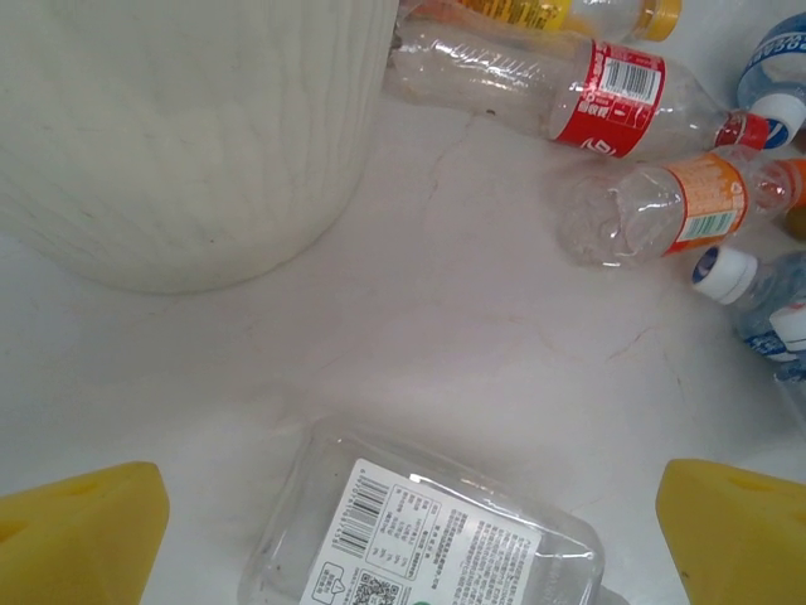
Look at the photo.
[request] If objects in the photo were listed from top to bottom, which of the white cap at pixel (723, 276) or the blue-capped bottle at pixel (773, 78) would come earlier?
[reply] the blue-capped bottle
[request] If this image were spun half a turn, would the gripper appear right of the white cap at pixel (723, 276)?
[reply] yes
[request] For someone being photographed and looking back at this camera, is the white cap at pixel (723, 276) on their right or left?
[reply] left
